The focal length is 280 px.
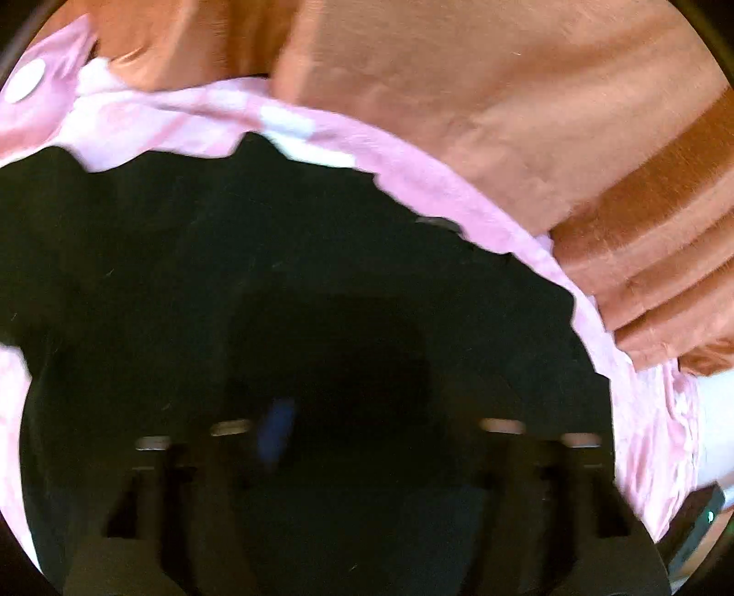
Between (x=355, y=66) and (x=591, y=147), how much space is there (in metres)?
0.198

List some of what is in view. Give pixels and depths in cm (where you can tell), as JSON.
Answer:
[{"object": "pink bedcover", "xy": [413, 184], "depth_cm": 21.5}, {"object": "black garment", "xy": [275, 275]}]

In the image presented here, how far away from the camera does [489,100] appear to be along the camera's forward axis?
16.0 centimetres

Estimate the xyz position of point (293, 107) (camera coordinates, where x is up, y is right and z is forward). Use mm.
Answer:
(154, -60, 180)

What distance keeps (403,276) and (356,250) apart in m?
0.033

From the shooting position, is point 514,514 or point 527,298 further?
point 527,298

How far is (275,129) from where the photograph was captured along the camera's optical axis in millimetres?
179

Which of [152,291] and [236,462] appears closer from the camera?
[236,462]

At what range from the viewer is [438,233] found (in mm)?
194

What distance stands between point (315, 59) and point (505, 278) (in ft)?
0.717

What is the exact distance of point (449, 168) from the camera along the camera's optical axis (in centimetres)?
22.8

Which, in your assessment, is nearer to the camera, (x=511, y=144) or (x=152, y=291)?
(x=152, y=291)

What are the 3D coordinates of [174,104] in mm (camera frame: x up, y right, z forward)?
(157, -156, 143)

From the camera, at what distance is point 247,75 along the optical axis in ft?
0.593

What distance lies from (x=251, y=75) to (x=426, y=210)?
8.16 inches

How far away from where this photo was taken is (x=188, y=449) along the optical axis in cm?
6.6

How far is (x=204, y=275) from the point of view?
0.400 ft

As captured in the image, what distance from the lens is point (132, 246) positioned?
0.109 m
